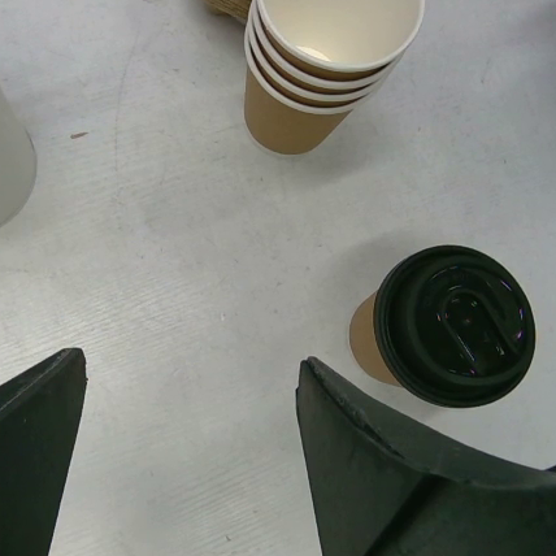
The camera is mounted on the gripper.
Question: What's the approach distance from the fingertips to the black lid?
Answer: roughly 8.7 cm

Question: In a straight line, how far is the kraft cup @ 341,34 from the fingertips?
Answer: roughly 21.8 cm

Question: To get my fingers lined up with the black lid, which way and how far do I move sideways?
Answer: 13.3 cm to the right

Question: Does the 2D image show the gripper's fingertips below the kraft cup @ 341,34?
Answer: yes

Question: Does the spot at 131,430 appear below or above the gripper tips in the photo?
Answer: below

